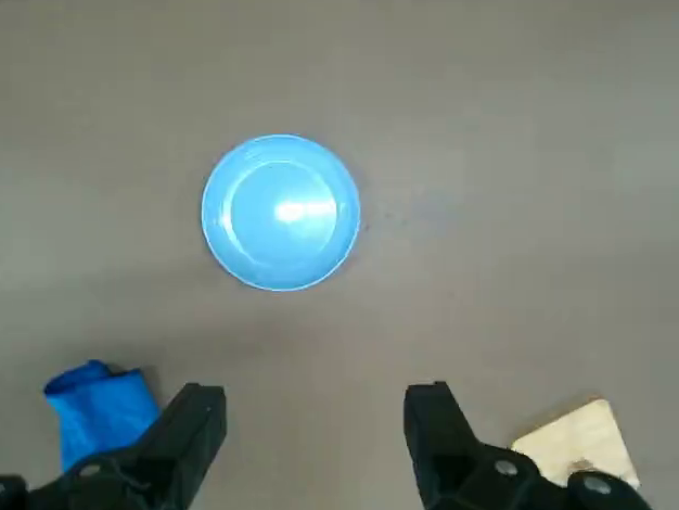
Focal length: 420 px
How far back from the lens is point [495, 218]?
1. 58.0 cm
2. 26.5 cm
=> 1.
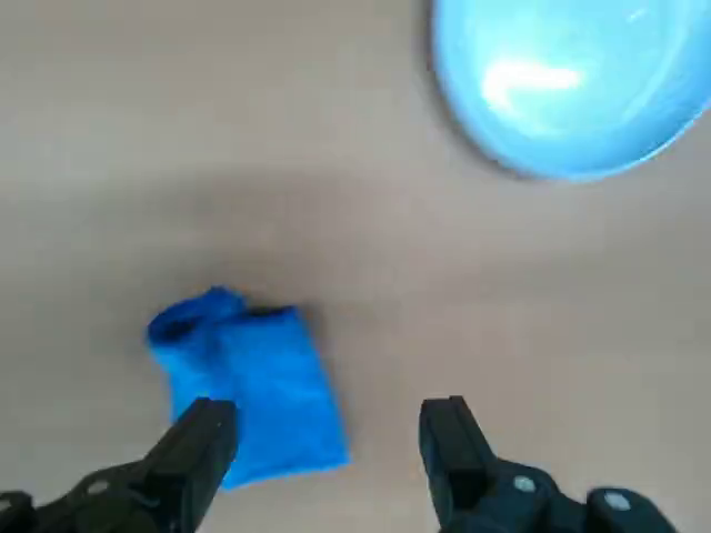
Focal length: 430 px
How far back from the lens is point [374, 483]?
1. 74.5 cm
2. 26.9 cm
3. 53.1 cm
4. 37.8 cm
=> 4.
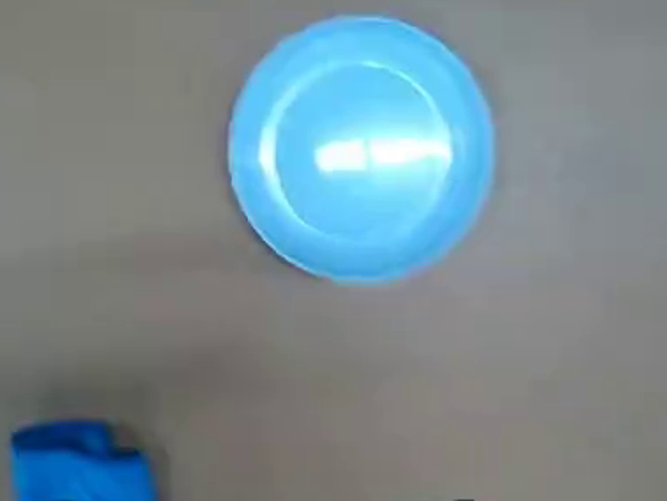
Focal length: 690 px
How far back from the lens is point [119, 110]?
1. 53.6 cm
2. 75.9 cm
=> 1.
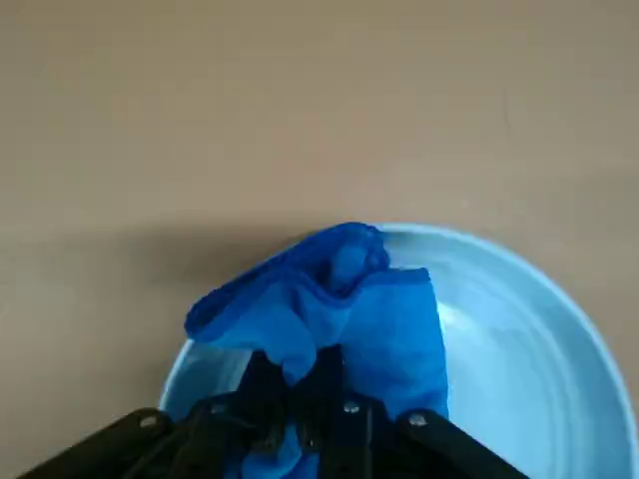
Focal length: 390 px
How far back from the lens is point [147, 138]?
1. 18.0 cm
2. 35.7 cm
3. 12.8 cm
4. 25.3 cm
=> 1.
